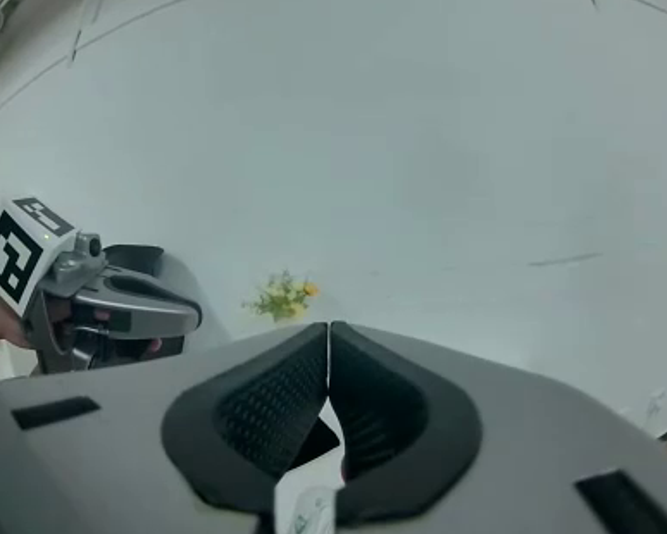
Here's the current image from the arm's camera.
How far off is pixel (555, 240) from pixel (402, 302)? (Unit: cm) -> 47.0 cm
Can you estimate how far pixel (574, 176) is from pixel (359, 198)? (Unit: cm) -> 64.0 cm
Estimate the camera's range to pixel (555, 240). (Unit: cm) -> 60.1 cm
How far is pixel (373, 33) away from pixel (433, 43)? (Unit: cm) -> 18.0 cm
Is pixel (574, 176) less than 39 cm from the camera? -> no
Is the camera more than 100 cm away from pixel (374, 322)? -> no
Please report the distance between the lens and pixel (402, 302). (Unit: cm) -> 68.5 cm
